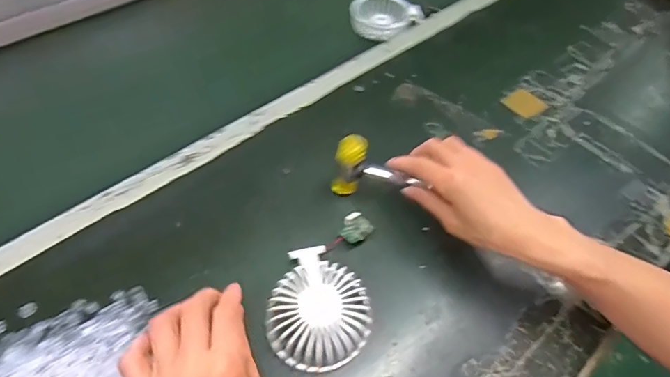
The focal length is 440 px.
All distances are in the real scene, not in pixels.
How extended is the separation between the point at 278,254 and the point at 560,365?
273 millimetres

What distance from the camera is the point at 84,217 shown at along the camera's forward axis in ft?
1.47

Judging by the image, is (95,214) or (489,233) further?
(95,214)

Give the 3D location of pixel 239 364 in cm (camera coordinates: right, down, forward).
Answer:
(-6.0, 11.1, 28.9)

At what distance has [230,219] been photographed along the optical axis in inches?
17.92

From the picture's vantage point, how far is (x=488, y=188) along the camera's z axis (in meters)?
0.37

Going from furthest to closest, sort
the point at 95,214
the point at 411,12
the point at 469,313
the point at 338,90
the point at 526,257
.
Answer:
1. the point at 411,12
2. the point at 338,90
3. the point at 95,214
4. the point at 469,313
5. the point at 526,257

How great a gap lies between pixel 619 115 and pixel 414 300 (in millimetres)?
493

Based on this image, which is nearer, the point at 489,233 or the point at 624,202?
the point at 489,233

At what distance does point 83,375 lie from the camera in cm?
34.5

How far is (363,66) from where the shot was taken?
1.917ft

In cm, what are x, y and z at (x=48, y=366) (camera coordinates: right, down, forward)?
(-21.3, 13.2, 34.9)

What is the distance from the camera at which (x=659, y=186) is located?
0.49 m

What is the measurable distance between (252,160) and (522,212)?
283 mm

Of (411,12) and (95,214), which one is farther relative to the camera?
(411,12)

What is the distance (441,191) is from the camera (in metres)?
0.39

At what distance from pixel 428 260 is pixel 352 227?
8.1 centimetres

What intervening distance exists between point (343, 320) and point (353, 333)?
0.01 meters

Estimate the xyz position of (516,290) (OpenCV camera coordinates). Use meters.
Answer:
(0.174, 0.097, 0.414)

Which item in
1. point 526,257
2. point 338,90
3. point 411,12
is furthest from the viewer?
point 411,12

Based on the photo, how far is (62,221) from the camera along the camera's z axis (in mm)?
448

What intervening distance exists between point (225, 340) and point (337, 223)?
17.6cm

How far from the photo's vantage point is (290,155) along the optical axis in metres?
0.49
